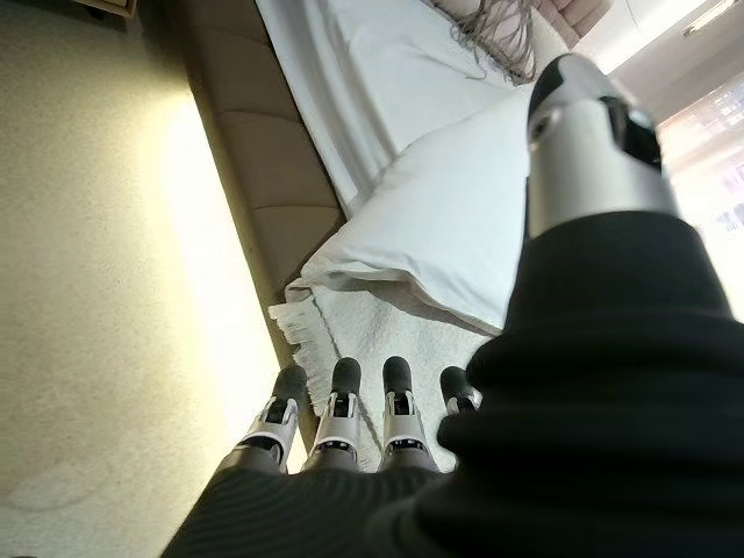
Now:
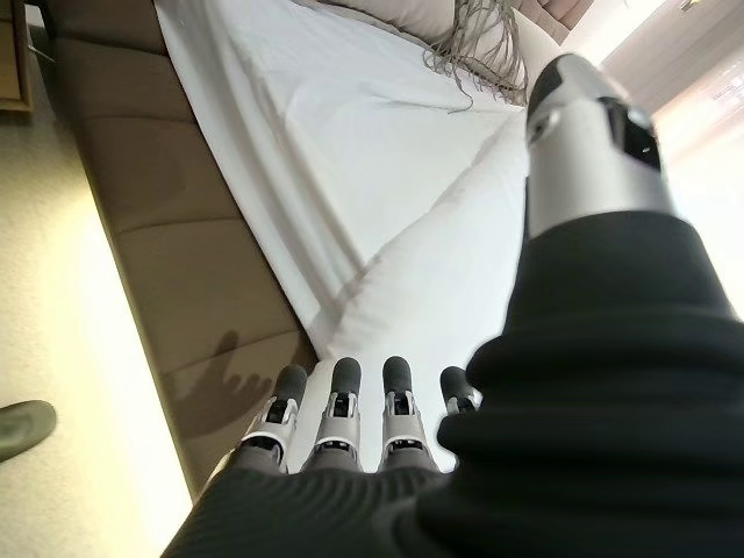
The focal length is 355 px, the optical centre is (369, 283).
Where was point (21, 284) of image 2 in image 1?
[121, 149]
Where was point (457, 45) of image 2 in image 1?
[479, 27]
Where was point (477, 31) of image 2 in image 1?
[497, 18]
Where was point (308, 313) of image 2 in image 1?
[347, 194]
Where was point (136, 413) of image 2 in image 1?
[203, 259]
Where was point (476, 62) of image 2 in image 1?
[493, 45]
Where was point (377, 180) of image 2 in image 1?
[410, 104]
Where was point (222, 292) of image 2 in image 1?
[287, 168]
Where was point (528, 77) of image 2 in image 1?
[536, 68]
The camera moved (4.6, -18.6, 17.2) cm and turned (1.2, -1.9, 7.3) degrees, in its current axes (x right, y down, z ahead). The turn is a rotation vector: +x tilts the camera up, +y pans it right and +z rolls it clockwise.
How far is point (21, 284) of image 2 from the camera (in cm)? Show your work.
Match in image 1: (121, 149)
Lens distortion: small
Corrected for the turn = (121, 149) rotated by (-1.2, 1.9, -7.3) degrees = (126, 191)
Shift in x = 126 - 21 = 105 px
Pixels from centre = 126 - 369 = -243 px
Depth = (focal length * move right - pixels from centre * move ahead) / shift = (355 * 4.6 - (-243) * 17.2) / 105 = (1633 - (-4179.6)) / 105 = 5812.6 / 105 = 55.4 cm
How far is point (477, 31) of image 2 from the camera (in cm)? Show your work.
Match in image 1: (497, 18)
Lens distortion: small
Corrected for the turn = (497, 18) rotated by (-1.2, 1.9, -7.3) degrees = (474, 12)
Shift in y = 12 - 31 = -19 px
Pixels from centre = 12 - 283 = -271 px
Depth = (focal length * move down - pixels from centre * move ahead) / shift = (355 * (-18.6) - (-271) * 17.2) / (-19) = (-6603 - (-4661.2)) / (-19) = -1941.8 / (-19) = 102.2 cm
